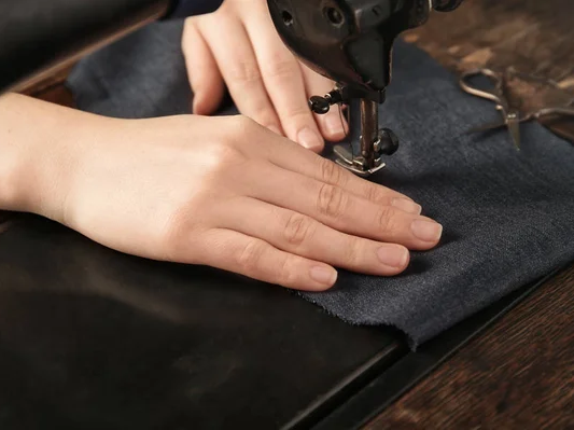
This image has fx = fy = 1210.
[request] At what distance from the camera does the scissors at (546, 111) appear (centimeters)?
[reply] It's about 60.6 cm away.
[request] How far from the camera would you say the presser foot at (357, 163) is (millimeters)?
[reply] It's 561 mm away.
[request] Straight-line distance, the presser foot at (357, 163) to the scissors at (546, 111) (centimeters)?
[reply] roughly 11.1 cm
